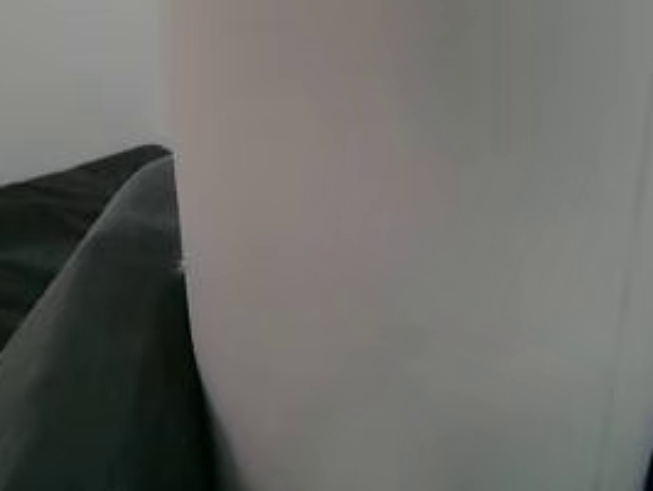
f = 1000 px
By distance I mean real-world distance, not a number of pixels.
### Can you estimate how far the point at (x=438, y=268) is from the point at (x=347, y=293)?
0.2 in

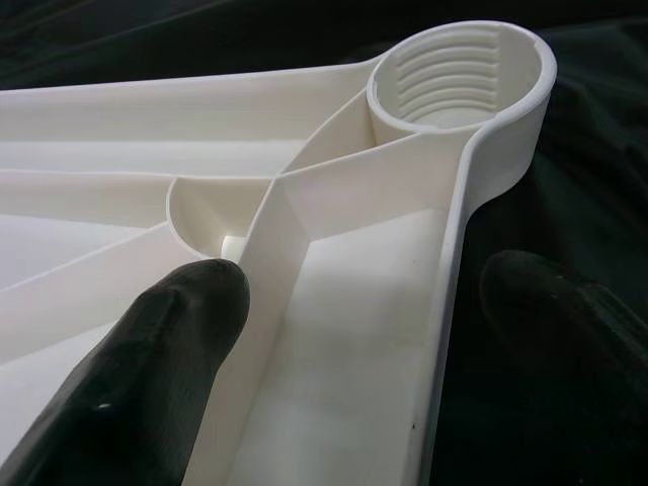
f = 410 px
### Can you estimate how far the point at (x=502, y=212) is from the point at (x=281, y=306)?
3.8 in

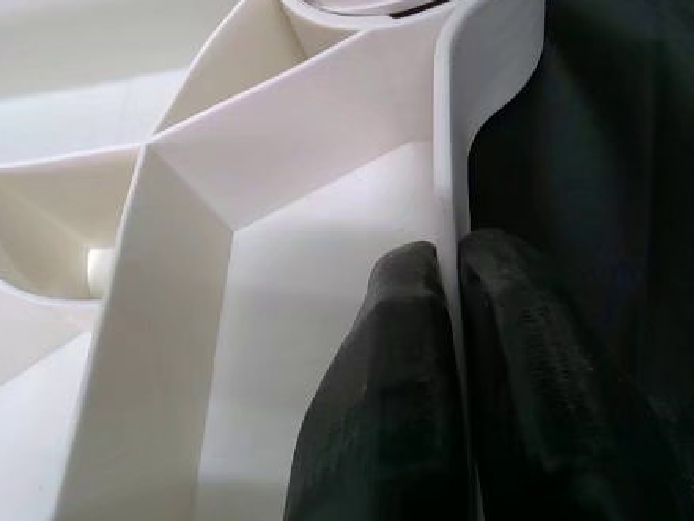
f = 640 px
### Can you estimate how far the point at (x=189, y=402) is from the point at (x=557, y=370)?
3.9 in

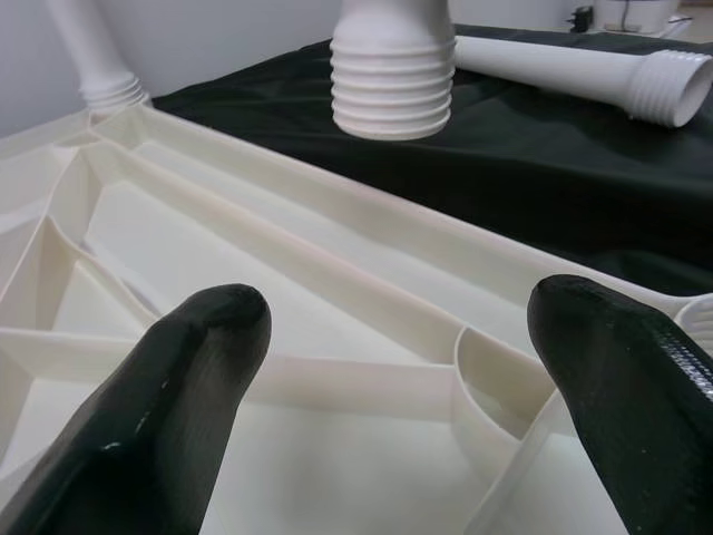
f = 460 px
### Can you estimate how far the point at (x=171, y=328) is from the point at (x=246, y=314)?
0.7 in

